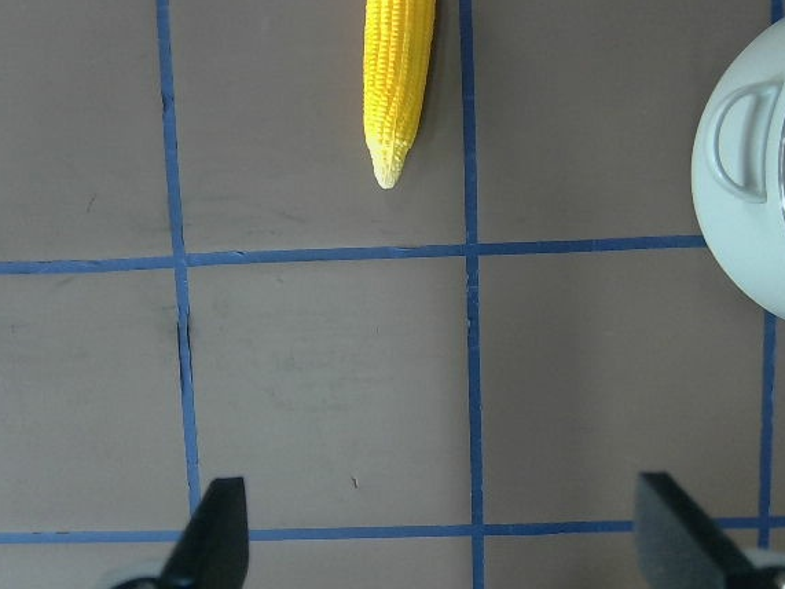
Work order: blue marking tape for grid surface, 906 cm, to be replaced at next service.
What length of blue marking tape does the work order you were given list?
906 cm
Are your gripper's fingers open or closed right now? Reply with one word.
Open
Does pointing the jaws straight at the corn near 402,54 require an upward or a downward shift in the gripper camera image?
Up
After going 80 centimeters forward, am I still short of the corn near 402,54?
Nope
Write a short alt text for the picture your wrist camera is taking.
A yellow ear of corn and a white object with a handle on a surface marked with a blue grid.
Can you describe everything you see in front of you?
I'm looking at a grey-brown surface marked into a grid with blue lines. A yellow ear of corn lies at the top, partly cut off by the edge of the view, and a round white object with a loop handle is partly visible on the right. My two dark gripper fingers show at the bottom.
